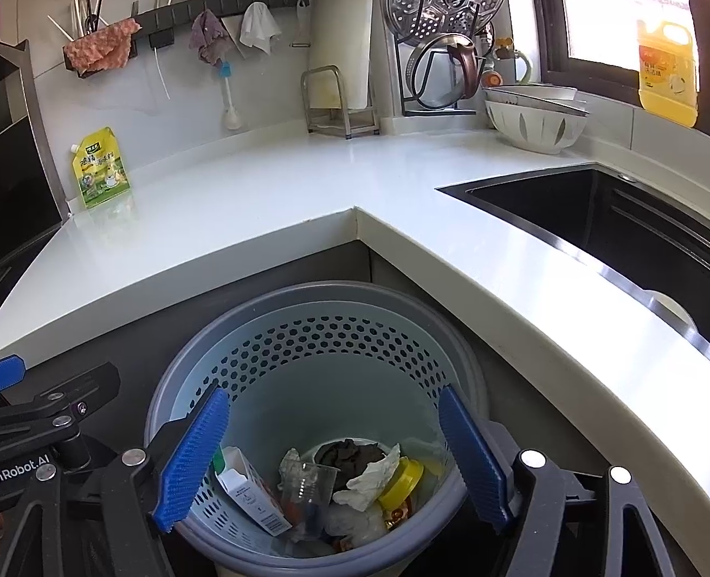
Of the two, the spot at (197, 54) and the spot at (188, 401), which is closest to the camera?
spot at (188, 401)
Please tell me the depth of the spot at (215, 150) as seen from the camera. In cm, please. Just the number.
72.5
Find which of the spot at (522, 90) and the spot at (134, 313) lies farther from the camera.
spot at (522, 90)
Determine the distance from the spot at (522, 90) to the spot at (463, 345). In cm, please. Just the number.
47.5
